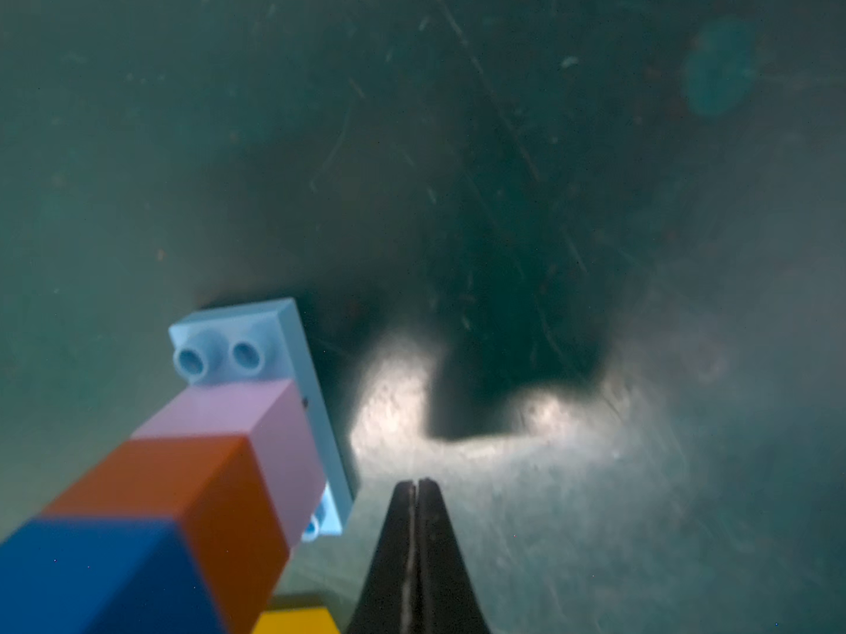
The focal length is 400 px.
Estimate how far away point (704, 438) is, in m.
0.090
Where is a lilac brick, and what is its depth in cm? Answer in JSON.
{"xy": [259, 410], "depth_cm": 8.4}
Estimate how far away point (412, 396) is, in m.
0.102
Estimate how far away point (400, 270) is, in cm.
9.2
